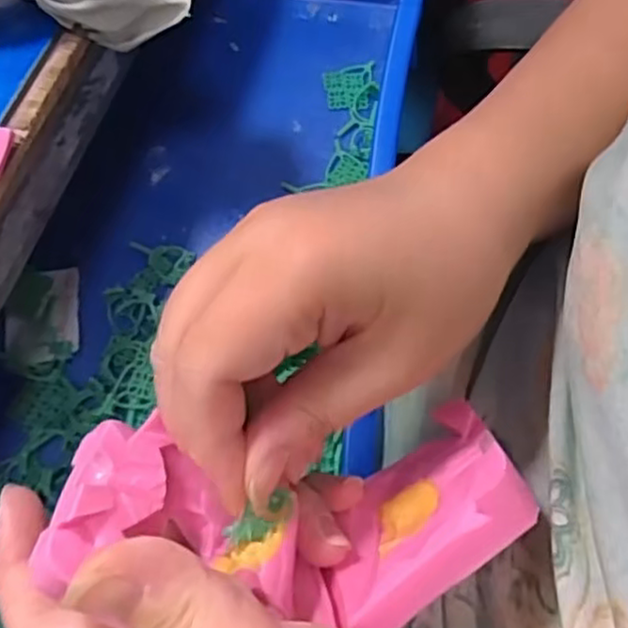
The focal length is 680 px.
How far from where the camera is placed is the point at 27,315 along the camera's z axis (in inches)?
14.94

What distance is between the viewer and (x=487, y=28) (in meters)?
0.43

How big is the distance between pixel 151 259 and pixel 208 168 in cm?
6.5

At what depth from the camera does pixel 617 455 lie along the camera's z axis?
0.17m

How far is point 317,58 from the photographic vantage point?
1.416 ft

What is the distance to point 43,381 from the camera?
0.36 metres

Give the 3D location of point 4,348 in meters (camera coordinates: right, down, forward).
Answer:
(-0.159, 0.014, 0.372)

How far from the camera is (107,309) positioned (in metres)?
0.38

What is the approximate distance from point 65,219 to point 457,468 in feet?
0.92

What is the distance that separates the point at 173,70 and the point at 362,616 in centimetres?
35.1

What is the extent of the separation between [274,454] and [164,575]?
0.131ft

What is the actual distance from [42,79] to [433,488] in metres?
0.21

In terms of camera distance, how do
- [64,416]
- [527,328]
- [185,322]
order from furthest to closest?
[64,416]
[527,328]
[185,322]

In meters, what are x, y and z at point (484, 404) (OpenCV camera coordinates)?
(0.065, 0.032, 0.264)

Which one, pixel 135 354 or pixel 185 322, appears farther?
pixel 135 354

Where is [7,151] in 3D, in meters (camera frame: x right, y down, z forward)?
(-0.113, -0.061, 0.254)

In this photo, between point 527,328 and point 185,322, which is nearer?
point 185,322

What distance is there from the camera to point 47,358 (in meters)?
0.37

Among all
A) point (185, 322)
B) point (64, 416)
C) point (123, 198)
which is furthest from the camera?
point (123, 198)

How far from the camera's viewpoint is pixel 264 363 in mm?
177

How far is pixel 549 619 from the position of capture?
0.22 metres

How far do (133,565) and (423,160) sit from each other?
0.475 feet
